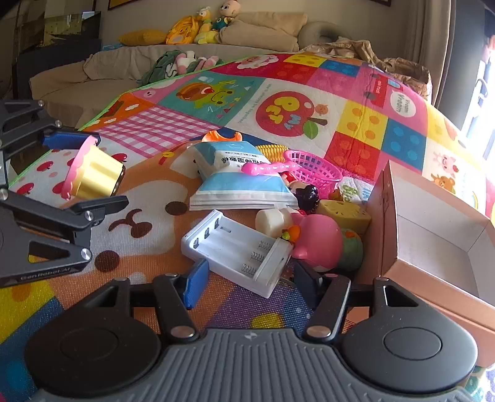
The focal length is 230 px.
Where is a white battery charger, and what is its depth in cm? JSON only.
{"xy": [238, 250], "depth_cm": 17.6}
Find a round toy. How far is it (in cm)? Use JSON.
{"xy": [319, 238], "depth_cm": 17.0}
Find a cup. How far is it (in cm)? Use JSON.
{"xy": [93, 176], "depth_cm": 14.4}
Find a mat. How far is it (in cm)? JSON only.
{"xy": [139, 235], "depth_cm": 18.3}
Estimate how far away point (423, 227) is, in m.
0.265
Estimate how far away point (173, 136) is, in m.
0.361
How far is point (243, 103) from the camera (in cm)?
47.6
